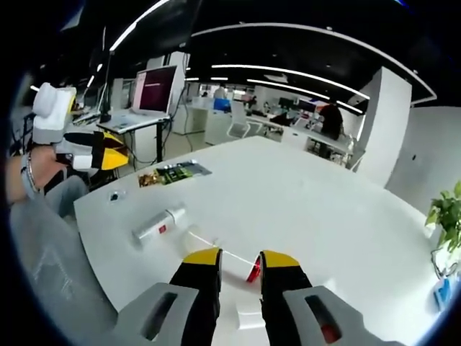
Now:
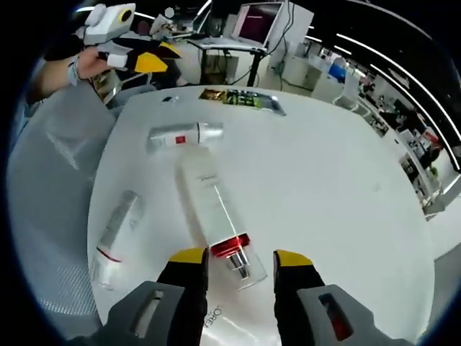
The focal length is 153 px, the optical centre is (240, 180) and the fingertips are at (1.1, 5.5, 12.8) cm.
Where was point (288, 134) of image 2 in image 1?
[225, 186]
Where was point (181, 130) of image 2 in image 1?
[159, 221]
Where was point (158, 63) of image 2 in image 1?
[120, 157]
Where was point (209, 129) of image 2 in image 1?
[177, 211]
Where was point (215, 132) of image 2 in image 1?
[181, 211]
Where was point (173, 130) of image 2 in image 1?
[153, 223]
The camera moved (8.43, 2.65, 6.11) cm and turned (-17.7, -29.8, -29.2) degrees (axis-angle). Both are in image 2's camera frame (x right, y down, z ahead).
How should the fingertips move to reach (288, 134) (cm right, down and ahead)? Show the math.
Match in image 1: (225, 186)
Lens distortion: too large to triangulate
Depth by eye ≈ 30.4 cm
Right of the camera ≈ 10.3 cm
Down from the camera ≈ -9.8 cm
From the fingertips = (right, down, depth) - fingertips = (10.3, -9.8, 30.4) - (1.1, 5.5, 12.8) = (9.2, -15.3, 17.6) cm
Would closing now pinch that exact spot? no
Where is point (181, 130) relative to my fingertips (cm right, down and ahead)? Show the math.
Match in image 1: (159, 221)
Lens distortion: too large to triangulate
Depth by eye ≈ 21.2 cm
Right of the camera ≈ -9.0 cm
Down from the camera ≈ -7.6 cm
From the fingertips = (right, down, depth) - fingertips = (-9.0, -7.6, 21.2) - (1.1, 5.5, 12.8) = (-10.1, -13.1, 8.4) cm
Would closing now pinch that exact spot? no
